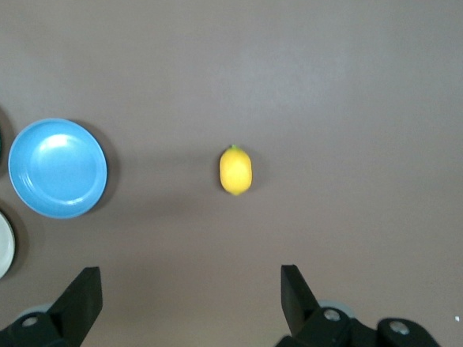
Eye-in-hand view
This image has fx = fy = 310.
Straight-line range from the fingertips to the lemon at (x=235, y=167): thirty-eight centimetres.
